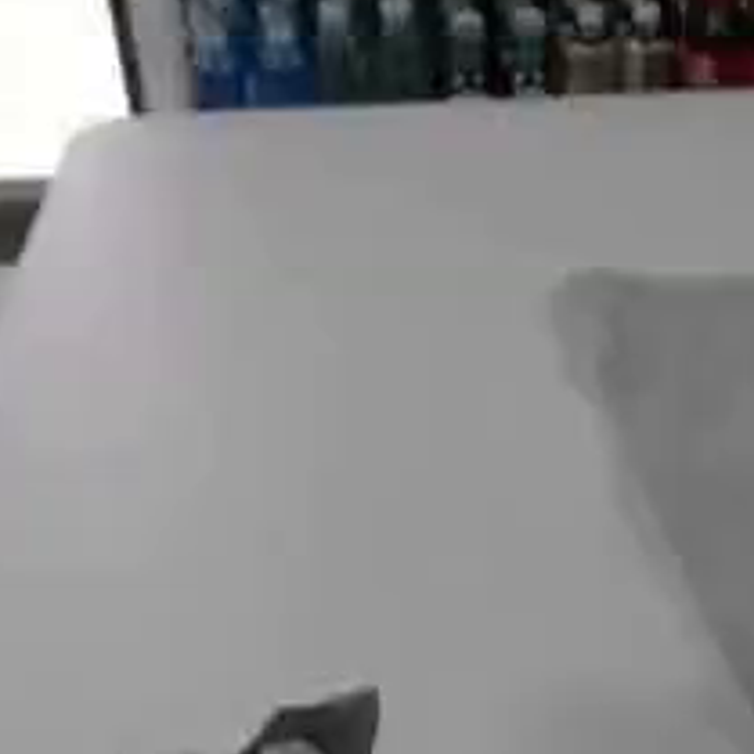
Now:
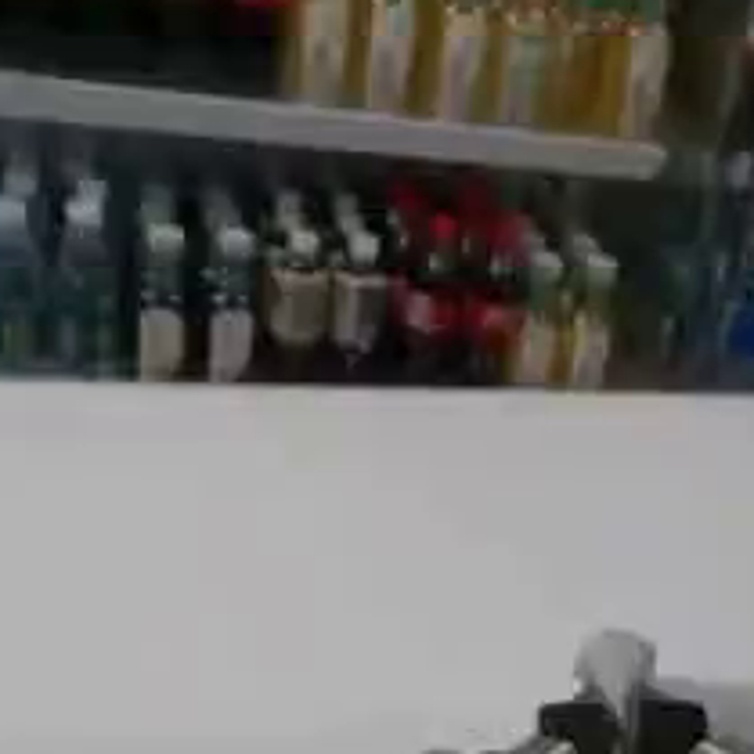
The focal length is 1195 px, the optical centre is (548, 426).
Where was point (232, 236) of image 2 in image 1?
[525, 15]
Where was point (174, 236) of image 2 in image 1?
[474, 20]
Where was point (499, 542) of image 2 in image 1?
out of view
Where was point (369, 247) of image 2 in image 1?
[651, 14]
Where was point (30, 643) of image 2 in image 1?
[428, 271]
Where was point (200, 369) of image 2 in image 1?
hidden
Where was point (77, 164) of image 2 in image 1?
out of view
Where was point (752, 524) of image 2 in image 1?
out of view
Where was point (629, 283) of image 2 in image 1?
out of view
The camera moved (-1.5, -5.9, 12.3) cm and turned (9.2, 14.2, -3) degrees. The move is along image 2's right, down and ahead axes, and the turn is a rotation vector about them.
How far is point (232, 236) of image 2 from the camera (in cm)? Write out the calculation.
Same point in image 1: (525, 15)
Lens distortion: small
Without the rotation = (525, 15) rotated by (-9.2, -14.2, 3) degrees = (245, 202)
Shift in y = 202 - 236 = -34 px
Pixels from centre = 202 - 426 = -224 px
Depth = (focal length * move down - pixels from centre * move ahead) / shift = (1195 * (-5.9) - (-224) * 12.3) / (-34) = (-7050.5 - (-2755.2)) / (-34) = -4295.3 / (-34) = 126.3 cm
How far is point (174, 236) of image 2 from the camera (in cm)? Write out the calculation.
Same point in image 1: (474, 20)
Lens distortion: small
Without the rotation = (474, 20) rotated by (-9.2, -14.2, 3) degrees = (192, 201)
Shift in y = 201 - 236 = -35 px
Pixels from centre = 201 - 426 = -225 px
Depth = (focal length * move down - pixels from centre * move ahead) / shift = (1195 * (-5.9) - (-225) * 12.3) / (-35) = (-7050.5 - (-2767.5)) / (-35) = -4283 / (-35) = 122.4 cm
